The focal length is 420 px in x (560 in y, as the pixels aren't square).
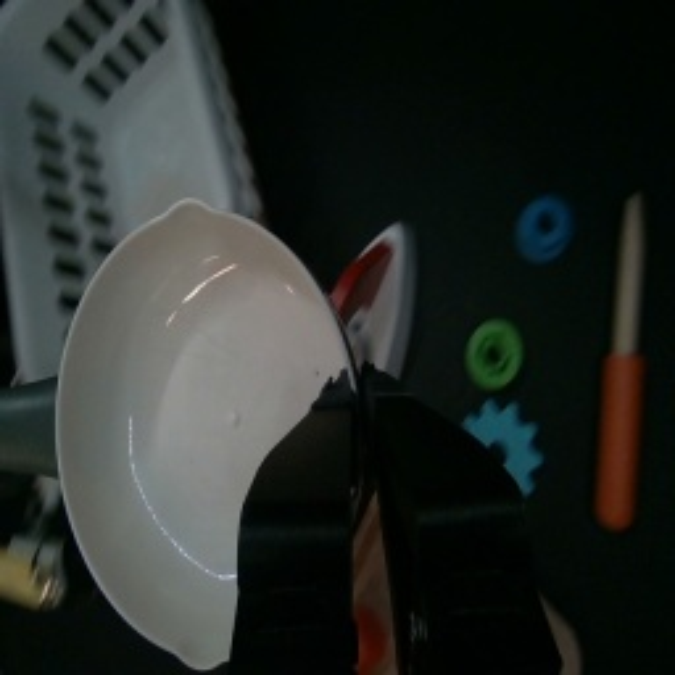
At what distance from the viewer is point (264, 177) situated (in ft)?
1.22

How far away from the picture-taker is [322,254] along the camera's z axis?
340 millimetres

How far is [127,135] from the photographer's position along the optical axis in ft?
1.35
